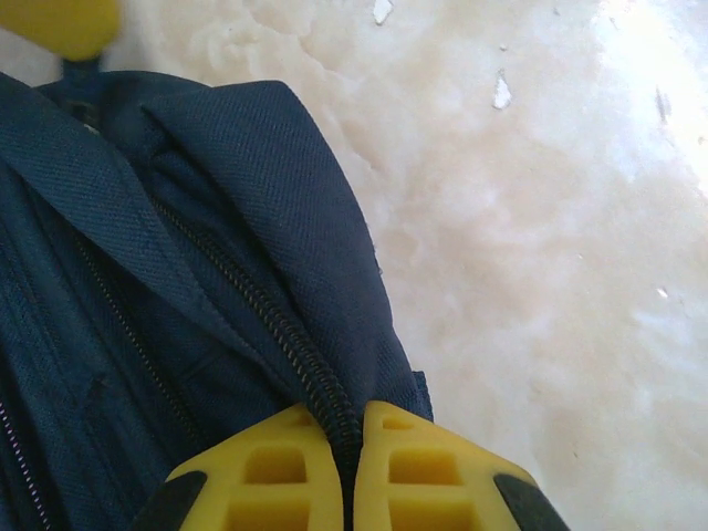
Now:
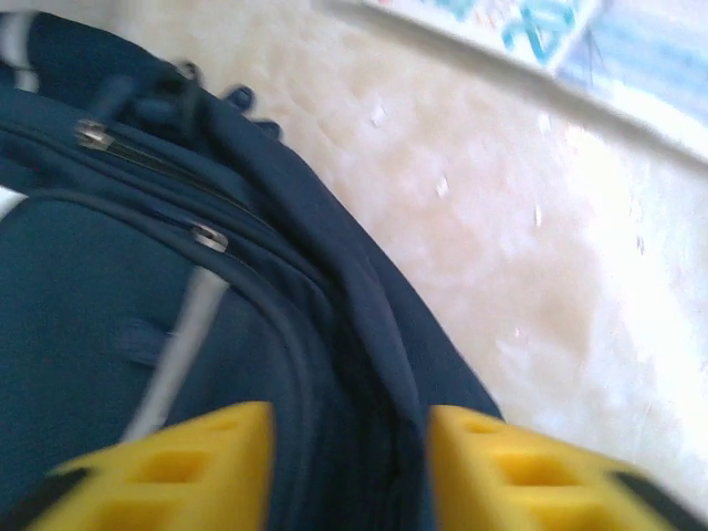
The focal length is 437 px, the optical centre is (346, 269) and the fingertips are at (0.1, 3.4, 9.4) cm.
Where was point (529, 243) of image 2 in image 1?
[657, 151]
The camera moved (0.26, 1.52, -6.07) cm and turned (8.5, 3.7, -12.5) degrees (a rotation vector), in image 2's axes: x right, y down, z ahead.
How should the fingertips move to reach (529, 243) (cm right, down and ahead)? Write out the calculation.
Match in image 1: (657, 151)
Lens distortion: small
Corrected for the turn = (657, 151) rotated by (-8.5, -3.7, 12.5) degrees = (622, 284)
Shift in x = 622 - 529 = 93 px
Pixels from centre = 622 - 346 = 276 px
Depth = (focal length * move right - pixels from centre * move ahead) / shift = (437 * 0.26 - 276 * (-6.07)) / 93 = (113.62 - (-1675.32)) / 93 = 1788.94 / 93 = 19.2 cm
Right of the camera = (x - centre x) * depth / focal length = (529 - 346) * 19.2 / 437 = 8.0 cm
Down from the camera = (y - centre y) * depth / focal length = (243 - 269) * 19.2 / 437 = -1.1 cm
Offset = (right, down, depth) - fingertips = (8.0, -1.1, 19.2) - (0.1, 3.4, 9.4) = (7.9, -4.5, 9.8) cm
Is that point where the fingertips would close? no
